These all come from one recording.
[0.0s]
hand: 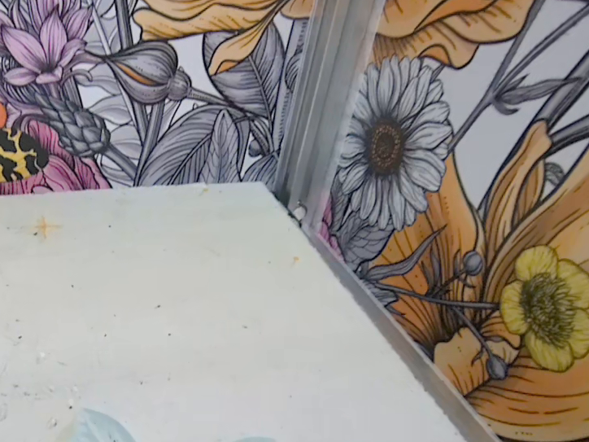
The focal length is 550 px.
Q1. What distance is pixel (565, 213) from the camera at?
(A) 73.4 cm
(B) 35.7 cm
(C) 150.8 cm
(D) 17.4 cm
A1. B

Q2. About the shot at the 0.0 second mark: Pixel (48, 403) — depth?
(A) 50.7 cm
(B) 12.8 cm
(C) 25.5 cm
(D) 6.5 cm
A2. C

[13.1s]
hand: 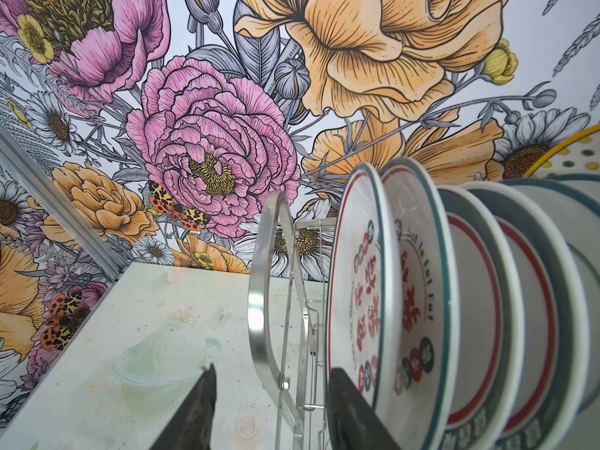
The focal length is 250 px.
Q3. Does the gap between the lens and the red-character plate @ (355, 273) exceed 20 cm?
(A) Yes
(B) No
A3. A

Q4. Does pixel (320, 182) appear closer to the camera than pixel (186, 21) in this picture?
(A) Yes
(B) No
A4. B

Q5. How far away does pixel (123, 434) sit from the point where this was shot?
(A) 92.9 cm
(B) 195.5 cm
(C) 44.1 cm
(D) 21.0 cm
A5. C

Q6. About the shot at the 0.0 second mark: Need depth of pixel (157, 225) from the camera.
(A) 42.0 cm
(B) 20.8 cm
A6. A

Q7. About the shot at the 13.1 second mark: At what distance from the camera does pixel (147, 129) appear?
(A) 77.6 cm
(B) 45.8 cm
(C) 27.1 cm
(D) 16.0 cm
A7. B

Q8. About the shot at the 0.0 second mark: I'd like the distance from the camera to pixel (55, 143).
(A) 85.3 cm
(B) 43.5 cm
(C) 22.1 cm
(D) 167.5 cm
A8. B

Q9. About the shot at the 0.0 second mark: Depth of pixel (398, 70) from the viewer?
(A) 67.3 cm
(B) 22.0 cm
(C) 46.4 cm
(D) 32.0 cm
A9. C

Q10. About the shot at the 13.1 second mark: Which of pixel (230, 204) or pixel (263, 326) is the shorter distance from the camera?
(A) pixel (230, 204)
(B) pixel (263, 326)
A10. B

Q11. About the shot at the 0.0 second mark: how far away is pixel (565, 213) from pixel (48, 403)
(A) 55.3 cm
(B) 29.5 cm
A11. B

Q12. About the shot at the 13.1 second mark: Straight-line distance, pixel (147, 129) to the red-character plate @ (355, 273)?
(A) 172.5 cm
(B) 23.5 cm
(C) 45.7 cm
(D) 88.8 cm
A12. C

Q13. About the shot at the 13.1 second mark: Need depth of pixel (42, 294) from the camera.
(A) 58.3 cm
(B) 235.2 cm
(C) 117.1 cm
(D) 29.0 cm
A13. A

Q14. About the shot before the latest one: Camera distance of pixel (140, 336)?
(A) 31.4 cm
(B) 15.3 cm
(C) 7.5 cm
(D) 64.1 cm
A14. A

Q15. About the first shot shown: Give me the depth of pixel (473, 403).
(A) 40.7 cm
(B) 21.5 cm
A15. A

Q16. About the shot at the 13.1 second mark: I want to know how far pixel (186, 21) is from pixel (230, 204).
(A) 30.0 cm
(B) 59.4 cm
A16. A

